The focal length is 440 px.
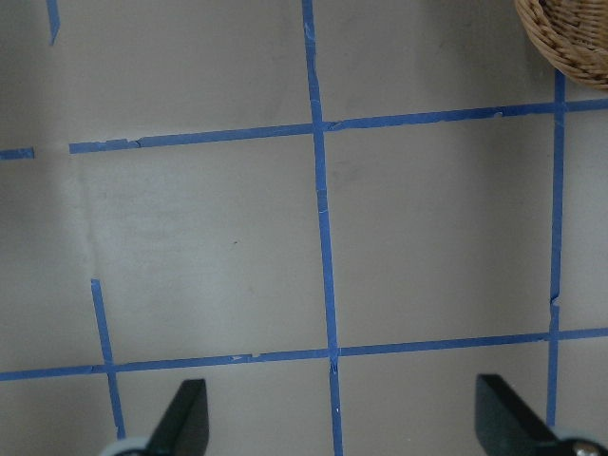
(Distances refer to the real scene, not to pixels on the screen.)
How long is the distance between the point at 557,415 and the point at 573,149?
0.29 m

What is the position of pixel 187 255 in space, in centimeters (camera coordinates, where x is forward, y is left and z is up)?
(46.1, 12.4, -2.8)

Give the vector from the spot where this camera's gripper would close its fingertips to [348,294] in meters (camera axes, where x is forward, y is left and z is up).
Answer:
(0.308, -0.033, -0.013)

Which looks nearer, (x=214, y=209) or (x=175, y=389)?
(x=214, y=209)

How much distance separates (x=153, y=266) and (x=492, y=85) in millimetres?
387

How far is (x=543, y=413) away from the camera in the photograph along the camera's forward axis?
49.3 centimetres

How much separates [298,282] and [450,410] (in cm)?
22.6

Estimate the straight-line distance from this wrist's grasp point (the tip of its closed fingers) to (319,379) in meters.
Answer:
0.34

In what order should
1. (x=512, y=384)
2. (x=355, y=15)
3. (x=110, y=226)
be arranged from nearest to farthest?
(x=355, y=15), (x=110, y=226), (x=512, y=384)

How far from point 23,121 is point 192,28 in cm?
19.3

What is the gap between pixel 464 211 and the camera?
0.45 meters

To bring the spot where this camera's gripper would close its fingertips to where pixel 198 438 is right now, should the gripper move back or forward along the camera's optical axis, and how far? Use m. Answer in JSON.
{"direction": "back", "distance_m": 0.027}

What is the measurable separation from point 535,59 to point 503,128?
0.07 metres

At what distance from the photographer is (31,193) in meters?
0.45

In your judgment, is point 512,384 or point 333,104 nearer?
point 333,104

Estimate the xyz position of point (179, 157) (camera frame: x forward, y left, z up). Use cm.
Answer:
(44.3, 12.7, 7.1)

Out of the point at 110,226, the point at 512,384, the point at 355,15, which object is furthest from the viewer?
the point at 512,384

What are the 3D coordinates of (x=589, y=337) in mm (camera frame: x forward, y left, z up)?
(475, -306, -119)

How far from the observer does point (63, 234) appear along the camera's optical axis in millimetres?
459

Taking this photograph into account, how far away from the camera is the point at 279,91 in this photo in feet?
1.41

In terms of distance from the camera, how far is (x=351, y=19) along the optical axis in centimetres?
41.7

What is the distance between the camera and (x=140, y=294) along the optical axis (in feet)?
1.54

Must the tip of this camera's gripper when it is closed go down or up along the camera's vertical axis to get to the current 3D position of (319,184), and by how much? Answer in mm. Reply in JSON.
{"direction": "up", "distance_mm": 101}

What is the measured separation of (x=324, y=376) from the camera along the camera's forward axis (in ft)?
1.59

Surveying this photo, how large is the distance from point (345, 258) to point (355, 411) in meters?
0.18

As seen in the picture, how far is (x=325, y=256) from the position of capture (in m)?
0.46

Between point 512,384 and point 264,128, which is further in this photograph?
point 512,384
